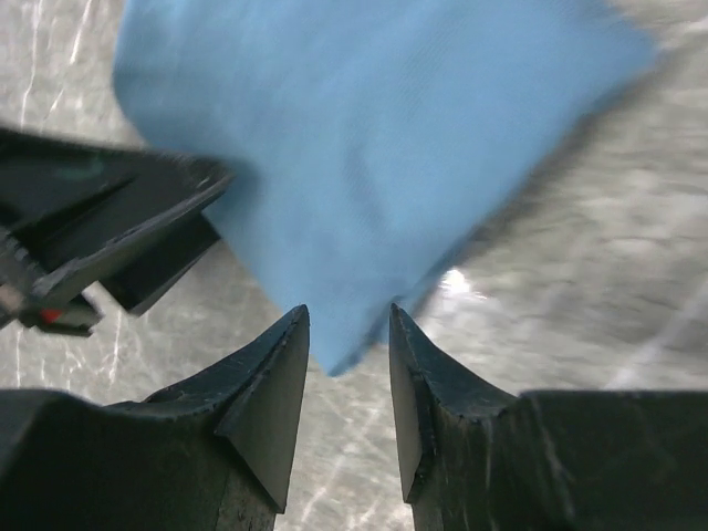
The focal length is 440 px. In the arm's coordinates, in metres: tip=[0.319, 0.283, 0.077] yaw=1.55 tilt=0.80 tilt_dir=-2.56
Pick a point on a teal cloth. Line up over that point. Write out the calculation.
Teal cloth: pixel (379, 124)
Spot straight below the gripper: (411, 280)
Error right in the picture ≈ -0.012 m
Error up in the picture ≈ 0.066 m
Picture right, in the arm's axes = (cos(yaw), sin(yaw)) = (cos(1.55), sin(1.55)) = (0.021, 1.000)
Picture up, in the arm's axes = (-sin(yaw), cos(yaw)) = (-1.000, 0.021)
Move = error right × picture right + error up × picture up = -0.012 × (0.021, 1.000) + 0.066 × (-1.000, 0.021) = (-0.066, -0.011) m
Goal = tip + move = (0.319, 0.283) + (-0.066, -0.011) = (0.253, 0.272) m
Length of the move = √((-0.066)² + (-0.011)²) = 0.067 m
Lined up before the move (within 0.02 m)? 0.067 ≥ 0.02, so no
